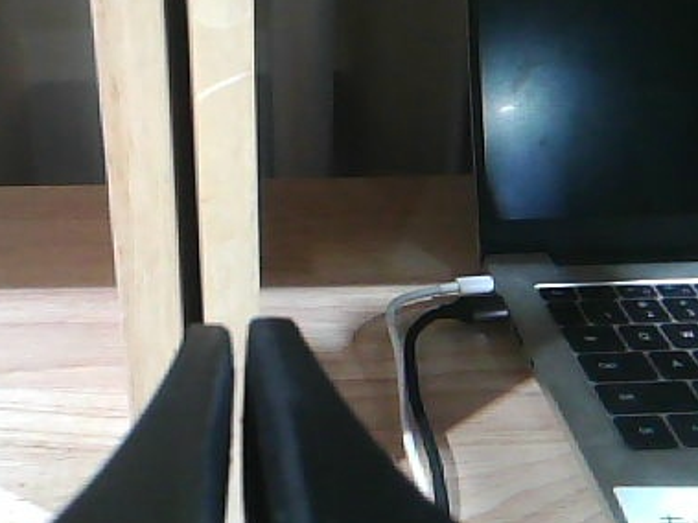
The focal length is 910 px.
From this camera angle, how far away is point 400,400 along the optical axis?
0.38 metres

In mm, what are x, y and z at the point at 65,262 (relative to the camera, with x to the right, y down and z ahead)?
(-156, 2, 495)

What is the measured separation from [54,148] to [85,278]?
0.681 feet

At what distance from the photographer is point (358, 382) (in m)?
0.41

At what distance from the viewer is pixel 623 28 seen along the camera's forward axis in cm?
47.8

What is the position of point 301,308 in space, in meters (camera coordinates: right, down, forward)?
(-0.024, 0.023, 0.458)

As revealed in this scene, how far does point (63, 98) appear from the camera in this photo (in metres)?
0.64

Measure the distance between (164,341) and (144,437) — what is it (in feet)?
0.63

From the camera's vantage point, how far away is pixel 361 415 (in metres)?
0.39

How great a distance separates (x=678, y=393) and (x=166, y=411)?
13.17 inches

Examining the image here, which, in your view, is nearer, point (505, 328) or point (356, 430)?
point (356, 430)

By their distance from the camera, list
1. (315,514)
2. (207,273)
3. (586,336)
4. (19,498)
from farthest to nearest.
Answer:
1. (586,336)
2. (19,498)
3. (207,273)
4. (315,514)

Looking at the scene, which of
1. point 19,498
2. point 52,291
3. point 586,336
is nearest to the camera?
point 19,498

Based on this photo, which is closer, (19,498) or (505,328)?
(19,498)

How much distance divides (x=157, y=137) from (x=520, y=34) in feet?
0.92

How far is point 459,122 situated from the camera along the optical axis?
650 mm

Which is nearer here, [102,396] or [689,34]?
[102,396]

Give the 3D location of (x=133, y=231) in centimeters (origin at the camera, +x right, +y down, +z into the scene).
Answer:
(-6.1, -0.8, 25.6)

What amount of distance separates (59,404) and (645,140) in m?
0.31

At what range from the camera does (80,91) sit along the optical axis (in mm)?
637

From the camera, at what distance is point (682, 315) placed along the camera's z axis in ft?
1.44

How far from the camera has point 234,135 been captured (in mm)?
248

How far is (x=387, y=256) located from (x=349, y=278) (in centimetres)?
3.2
